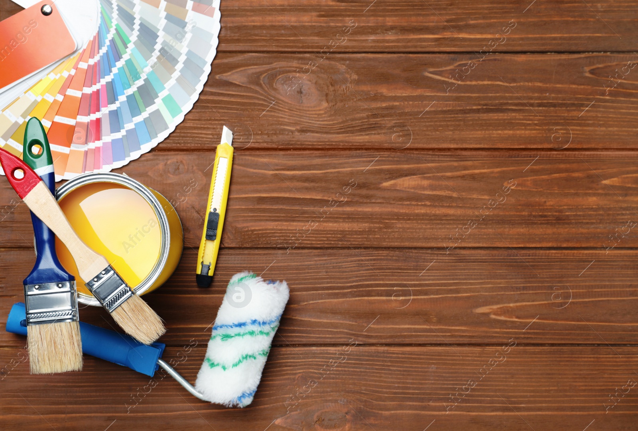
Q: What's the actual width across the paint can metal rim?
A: 9.9 cm.
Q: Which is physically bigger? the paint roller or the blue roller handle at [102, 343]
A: The paint roller.
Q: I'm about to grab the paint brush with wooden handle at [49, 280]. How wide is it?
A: 3.9 cm.
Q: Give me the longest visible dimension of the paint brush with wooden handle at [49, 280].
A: 19.9 cm.
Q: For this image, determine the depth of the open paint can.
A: 41.6 cm.
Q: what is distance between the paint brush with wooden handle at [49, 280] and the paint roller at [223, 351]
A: 15.5 cm.
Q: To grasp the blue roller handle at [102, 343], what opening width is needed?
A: 2.7 cm.
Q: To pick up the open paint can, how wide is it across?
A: 10.3 cm.
